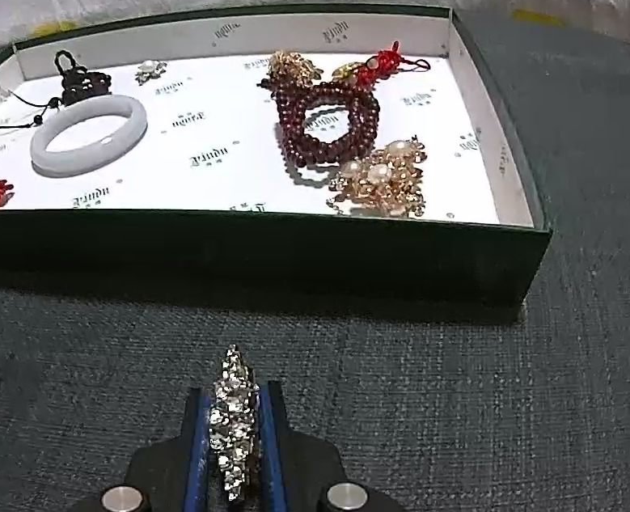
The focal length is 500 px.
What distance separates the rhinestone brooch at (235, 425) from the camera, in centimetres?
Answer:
It's about 11.8 cm away.
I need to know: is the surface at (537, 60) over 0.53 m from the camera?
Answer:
no
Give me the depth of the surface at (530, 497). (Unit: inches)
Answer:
I'd estimate 4.6 in.
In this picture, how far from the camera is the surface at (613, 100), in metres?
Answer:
Its depth is about 0.267 m.
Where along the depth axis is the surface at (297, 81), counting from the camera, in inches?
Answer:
The camera is 10.7 in from the surface at (297, 81).
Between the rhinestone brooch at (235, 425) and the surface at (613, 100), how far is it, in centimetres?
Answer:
approx 29.8 cm
